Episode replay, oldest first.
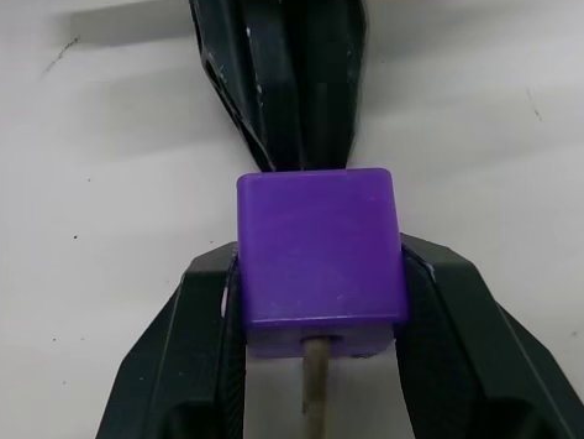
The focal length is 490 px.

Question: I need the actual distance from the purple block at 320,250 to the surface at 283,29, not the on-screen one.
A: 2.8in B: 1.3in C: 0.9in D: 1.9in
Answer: D

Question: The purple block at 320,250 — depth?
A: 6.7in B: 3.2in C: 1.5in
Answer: B

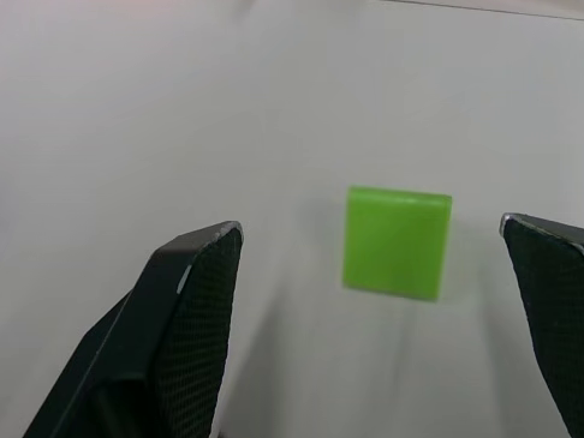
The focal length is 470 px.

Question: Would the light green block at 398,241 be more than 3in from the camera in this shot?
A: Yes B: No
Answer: A

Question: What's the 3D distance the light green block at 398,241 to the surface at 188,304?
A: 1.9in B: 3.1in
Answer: B

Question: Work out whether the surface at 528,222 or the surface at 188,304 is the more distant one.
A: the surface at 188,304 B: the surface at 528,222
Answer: B

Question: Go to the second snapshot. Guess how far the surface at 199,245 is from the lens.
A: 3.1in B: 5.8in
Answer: A

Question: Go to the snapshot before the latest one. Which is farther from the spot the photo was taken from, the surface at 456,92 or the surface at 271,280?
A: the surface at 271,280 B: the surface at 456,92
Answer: B

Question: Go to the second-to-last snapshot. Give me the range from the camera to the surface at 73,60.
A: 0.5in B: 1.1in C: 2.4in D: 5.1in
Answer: D

